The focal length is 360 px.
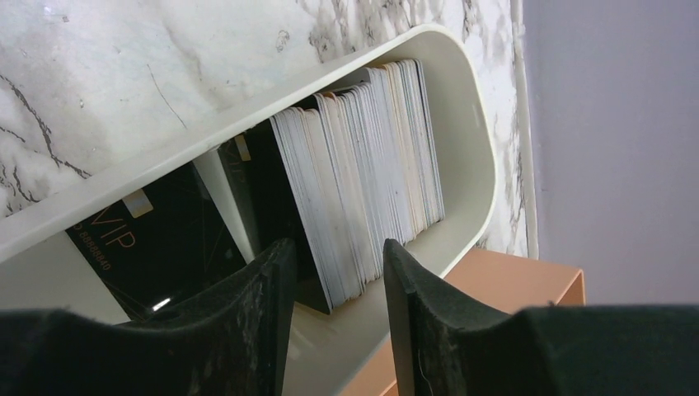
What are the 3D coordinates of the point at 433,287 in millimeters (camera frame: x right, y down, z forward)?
(21, 22, 91)

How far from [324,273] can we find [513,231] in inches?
11.27

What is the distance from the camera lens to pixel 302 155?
0.431 ft

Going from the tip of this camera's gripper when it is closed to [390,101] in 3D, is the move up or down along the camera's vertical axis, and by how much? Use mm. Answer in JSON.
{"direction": "up", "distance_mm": 63}

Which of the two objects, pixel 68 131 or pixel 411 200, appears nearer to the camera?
pixel 68 131

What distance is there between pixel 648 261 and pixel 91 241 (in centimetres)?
43.9

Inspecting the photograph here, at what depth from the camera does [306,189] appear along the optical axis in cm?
13.4

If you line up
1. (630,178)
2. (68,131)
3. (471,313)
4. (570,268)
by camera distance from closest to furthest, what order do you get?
(471,313) → (68,131) → (570,268) → (630,178)

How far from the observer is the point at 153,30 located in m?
0.15

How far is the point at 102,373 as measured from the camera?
39mm

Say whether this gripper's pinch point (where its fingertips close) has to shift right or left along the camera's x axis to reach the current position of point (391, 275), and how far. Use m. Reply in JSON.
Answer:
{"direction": "right", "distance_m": 0.018}

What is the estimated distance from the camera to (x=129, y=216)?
147 millimetres

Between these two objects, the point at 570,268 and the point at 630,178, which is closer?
the point at 570,268

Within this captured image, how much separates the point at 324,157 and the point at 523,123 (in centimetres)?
30.2

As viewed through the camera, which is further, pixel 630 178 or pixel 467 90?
pixel 630 178

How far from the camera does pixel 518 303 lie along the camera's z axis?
0.24m

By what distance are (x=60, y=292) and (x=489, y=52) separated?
33.3 cm

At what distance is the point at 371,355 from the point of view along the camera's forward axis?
0.444 feet

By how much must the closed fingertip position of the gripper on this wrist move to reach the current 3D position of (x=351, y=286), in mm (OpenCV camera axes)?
(5, 18, 5)

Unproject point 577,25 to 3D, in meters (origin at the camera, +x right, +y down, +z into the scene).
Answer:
(0.207, -0.160, 0.324)

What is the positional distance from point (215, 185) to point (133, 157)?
0.04 metres

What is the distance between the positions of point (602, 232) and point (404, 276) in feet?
1.19

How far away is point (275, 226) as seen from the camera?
0.15 meters

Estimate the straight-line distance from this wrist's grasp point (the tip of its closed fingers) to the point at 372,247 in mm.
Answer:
19

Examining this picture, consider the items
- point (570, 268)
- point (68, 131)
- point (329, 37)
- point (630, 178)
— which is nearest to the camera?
point (68, 131)

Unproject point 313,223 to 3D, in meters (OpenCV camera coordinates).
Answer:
(-0.015, 0.009, 0.138)

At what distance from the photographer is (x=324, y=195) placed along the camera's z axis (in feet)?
0.46
